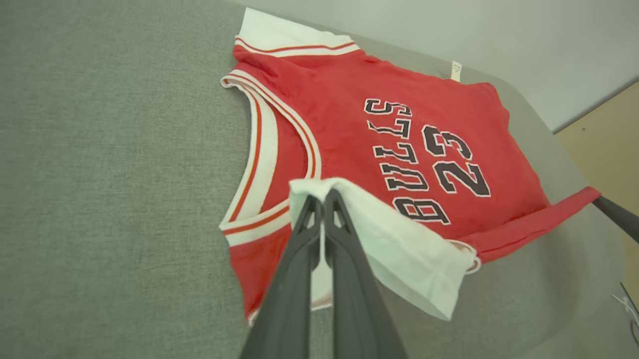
For pixel (350, 75) versus pixel (170, 159), the deeper object is pixel (350, 75).
As far as I can tell, pixel (386, 161) is 23.9 cm from the camera.
The distance from the camera to pixel (128, 227) comes out to 14.9 cm.
Pixel (456, 184) appears at a camera distance of 26.5 cm.
Looking through the camera, pixel (570, 67) is about 79.5 cm away.
